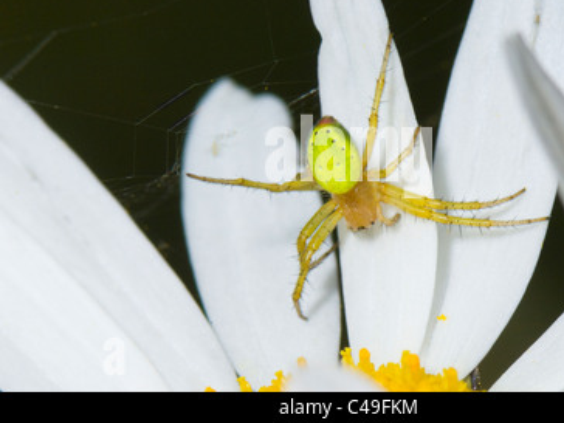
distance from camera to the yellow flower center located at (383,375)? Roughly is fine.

~70 millimetres

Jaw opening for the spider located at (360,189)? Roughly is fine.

~16 millimetres

